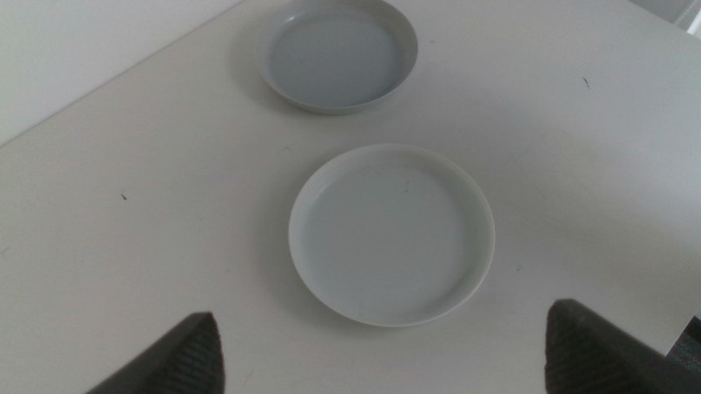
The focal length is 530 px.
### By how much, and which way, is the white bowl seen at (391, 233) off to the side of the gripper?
1.8 cm right.

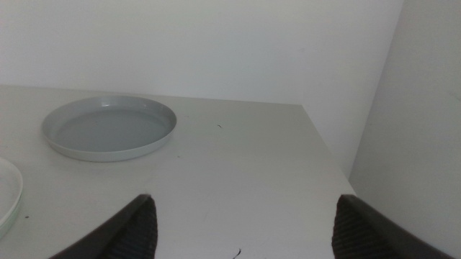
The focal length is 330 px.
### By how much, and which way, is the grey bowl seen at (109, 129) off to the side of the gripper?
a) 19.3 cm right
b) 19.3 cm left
b)

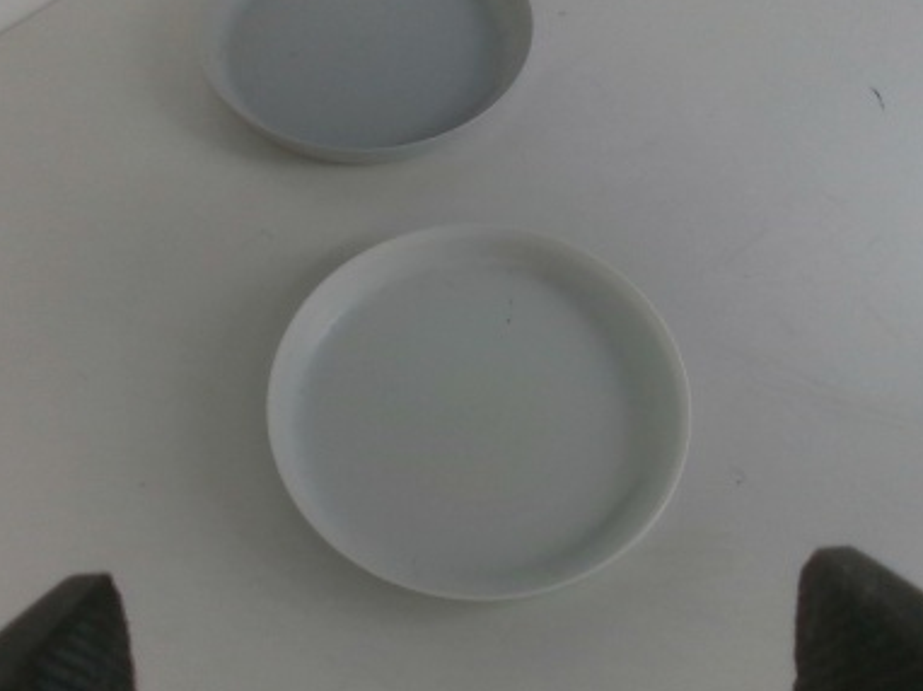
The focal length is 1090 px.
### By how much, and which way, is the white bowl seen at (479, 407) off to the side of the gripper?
1.8 cm right.

